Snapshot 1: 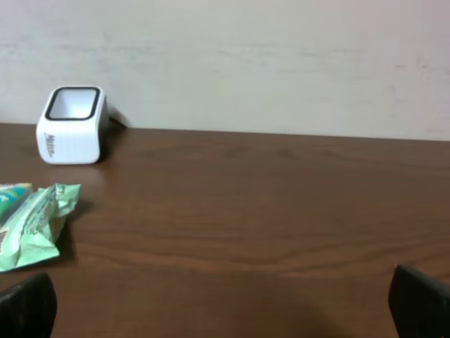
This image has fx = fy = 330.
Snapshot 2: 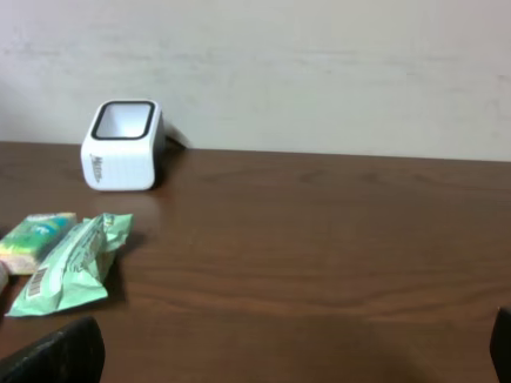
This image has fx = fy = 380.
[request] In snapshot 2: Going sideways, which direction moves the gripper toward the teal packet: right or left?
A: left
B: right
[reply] A
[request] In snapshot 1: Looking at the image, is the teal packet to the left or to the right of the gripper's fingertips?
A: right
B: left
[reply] B
